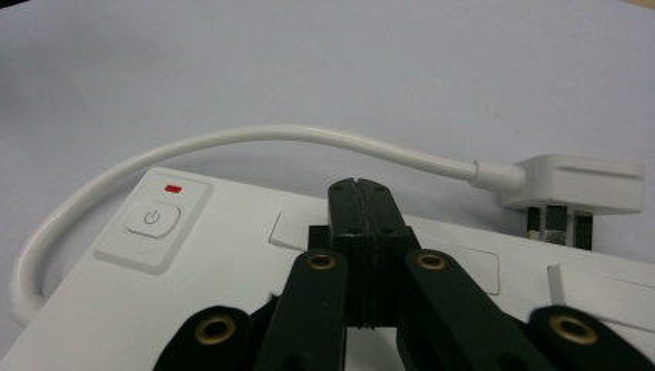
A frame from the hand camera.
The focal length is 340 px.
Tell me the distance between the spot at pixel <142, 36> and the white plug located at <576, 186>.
~11.5 inches

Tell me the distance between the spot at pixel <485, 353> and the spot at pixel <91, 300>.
~4.4 inches

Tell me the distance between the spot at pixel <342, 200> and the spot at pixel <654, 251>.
~5.1 inches

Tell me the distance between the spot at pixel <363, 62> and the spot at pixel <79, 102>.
~7.1 inches

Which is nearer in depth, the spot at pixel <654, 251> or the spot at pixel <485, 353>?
the spot at pixel <485, 353>

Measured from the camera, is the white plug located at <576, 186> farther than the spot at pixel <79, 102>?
nope

